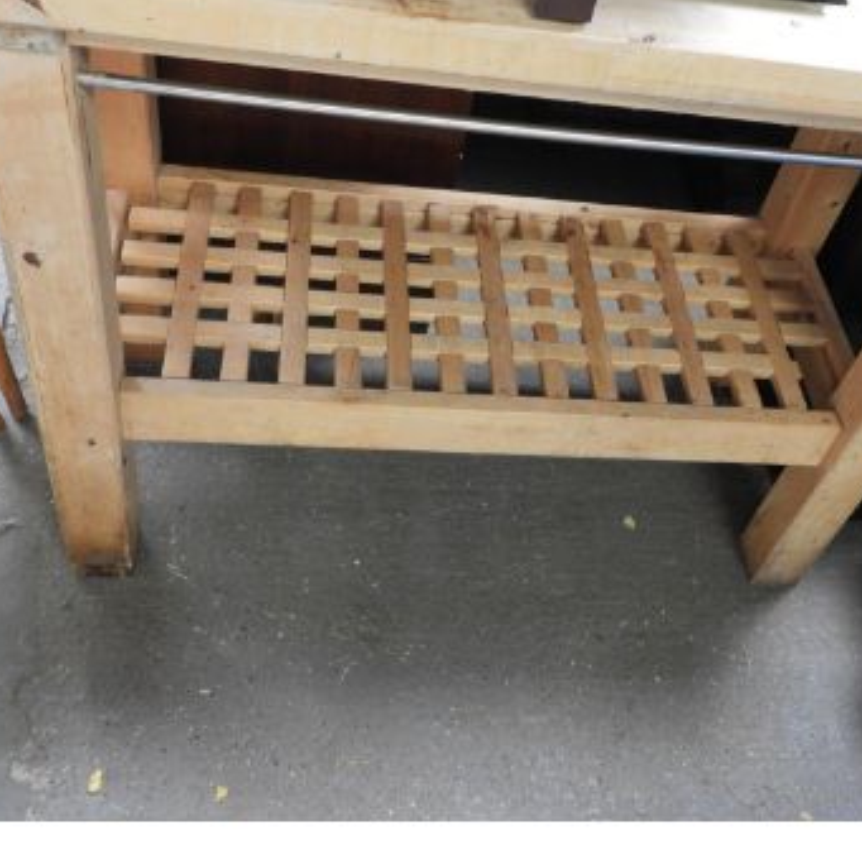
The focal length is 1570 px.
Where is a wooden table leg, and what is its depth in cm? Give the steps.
Position in the image: (59, 276)
Edges: (8, 29), (109, 570)
Size in the image = sqrt((109 - 8)^2 + (570 - 29)^2) = 550 px
Real size ≈ 63.9 cm
Depth = focal length * real size / size in the image = 1570 * 63.9 / 550 = 182.4 cm
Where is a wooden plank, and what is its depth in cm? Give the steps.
Position in the image: (466, 425)
Edges: (127, 410), (830, 441)
Size in the image = sqrt((830 - 127)^2 + (441 - 410)^2) = 704 px
Real size ≈ 93.3 cm
Depth = focal length * real size / size in the image = 1570 * 93.3 / 704 = 208.1 cm
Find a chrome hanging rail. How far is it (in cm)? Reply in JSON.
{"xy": [539, 132], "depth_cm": 176.0}
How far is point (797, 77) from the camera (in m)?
1.685
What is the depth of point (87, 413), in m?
2.009
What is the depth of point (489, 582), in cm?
241.7
